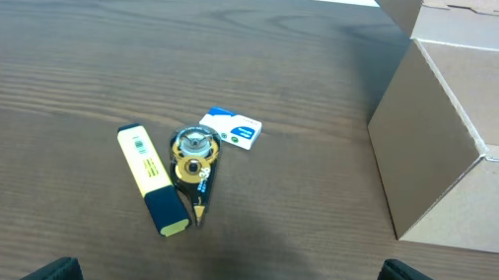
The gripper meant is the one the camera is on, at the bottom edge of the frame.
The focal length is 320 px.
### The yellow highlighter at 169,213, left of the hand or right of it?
left

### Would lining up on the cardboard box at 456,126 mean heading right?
yep

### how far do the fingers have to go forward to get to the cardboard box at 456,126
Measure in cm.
11.9

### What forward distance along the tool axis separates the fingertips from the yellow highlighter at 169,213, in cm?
12.4

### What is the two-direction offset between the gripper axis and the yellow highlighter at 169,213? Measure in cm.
left: 4.2, down: 6.4

